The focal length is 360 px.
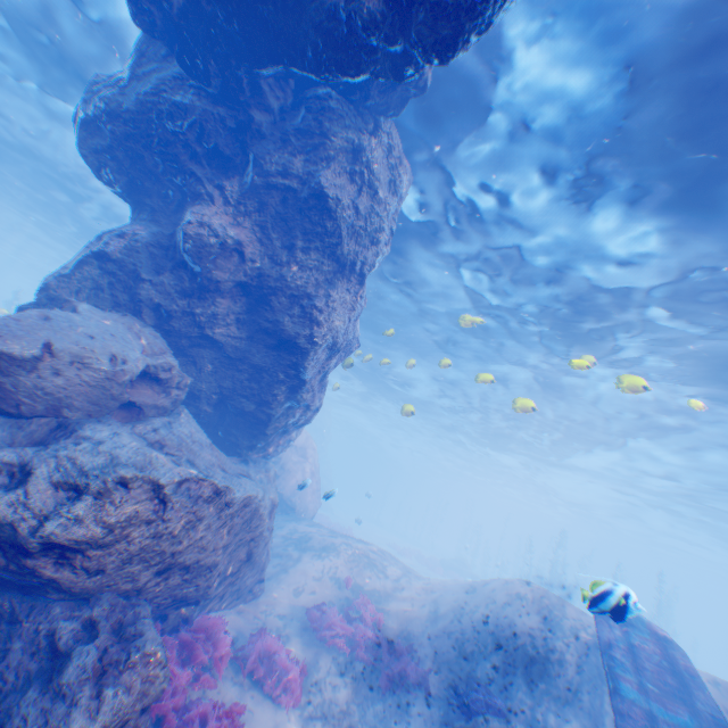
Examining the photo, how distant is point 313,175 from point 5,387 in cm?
680

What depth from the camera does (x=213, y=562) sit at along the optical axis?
6824mm

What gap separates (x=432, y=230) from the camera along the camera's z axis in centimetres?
1242

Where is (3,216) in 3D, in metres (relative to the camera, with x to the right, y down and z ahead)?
(-30.14, -12.33, 30.47)

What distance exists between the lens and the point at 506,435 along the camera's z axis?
31.5m

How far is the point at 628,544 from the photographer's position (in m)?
63.8

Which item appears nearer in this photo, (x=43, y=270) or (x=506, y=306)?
(x=506, y=306)

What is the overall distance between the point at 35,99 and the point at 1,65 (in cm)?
120

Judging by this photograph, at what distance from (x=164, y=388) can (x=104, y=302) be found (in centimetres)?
242

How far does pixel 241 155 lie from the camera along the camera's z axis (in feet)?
26.3

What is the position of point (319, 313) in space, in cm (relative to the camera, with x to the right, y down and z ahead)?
(-111, -125, 898)

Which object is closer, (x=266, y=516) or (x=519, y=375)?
(x=266, y=516)

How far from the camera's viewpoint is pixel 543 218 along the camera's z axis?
10312 millimetres

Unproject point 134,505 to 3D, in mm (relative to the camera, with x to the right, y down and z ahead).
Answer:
(-3301, 2040, 5242)

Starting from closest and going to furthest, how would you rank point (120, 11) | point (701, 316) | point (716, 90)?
point (716, 90), point (120, 11), point (701, 316)

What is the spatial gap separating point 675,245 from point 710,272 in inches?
55.6

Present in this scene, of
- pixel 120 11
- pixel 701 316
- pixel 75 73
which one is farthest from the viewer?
pixel 75 73

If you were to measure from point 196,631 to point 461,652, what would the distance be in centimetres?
705

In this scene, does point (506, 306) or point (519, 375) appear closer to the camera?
point (506, 306)

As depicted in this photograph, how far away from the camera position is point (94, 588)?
517cm

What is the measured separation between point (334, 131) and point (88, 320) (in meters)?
6.31

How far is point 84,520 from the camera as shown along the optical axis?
482 centimetres

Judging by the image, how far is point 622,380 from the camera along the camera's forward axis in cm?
898
